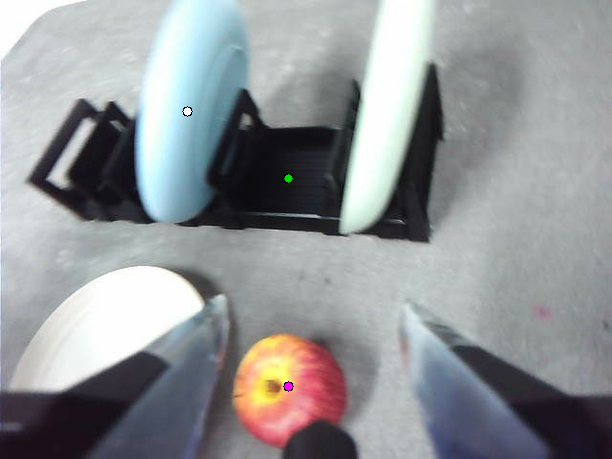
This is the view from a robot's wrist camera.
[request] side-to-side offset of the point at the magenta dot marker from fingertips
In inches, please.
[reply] left by 0.6 inches
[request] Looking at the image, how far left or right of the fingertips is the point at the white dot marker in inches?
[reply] left by 3.3 inches
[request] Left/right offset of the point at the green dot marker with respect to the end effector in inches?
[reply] left by 1.0 inches
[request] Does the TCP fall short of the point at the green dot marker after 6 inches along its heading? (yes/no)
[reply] yes
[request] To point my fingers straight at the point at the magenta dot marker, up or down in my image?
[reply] down
